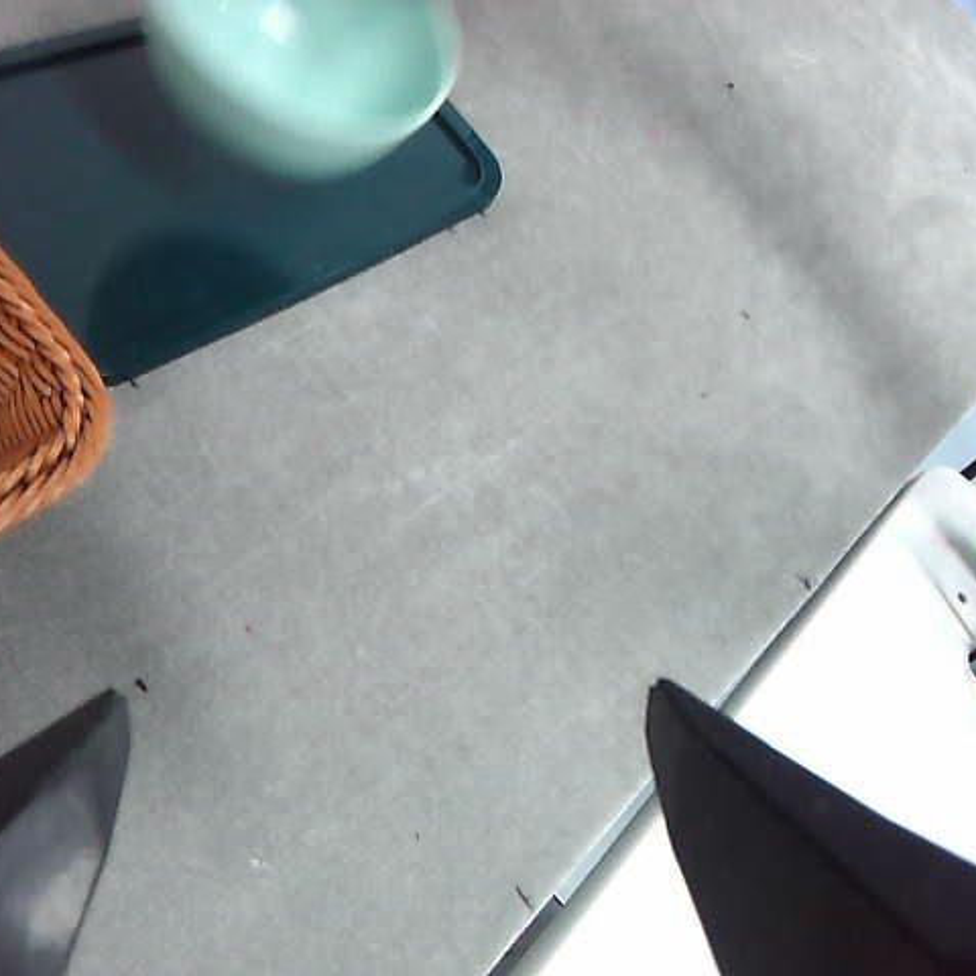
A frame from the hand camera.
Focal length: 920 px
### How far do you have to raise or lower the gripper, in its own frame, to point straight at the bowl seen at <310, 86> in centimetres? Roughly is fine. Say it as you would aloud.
up ten centimetres

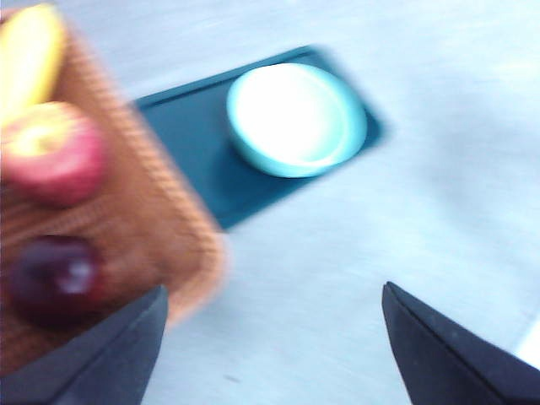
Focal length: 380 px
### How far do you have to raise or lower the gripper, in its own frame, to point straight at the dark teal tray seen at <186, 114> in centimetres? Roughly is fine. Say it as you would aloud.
up two centimetres

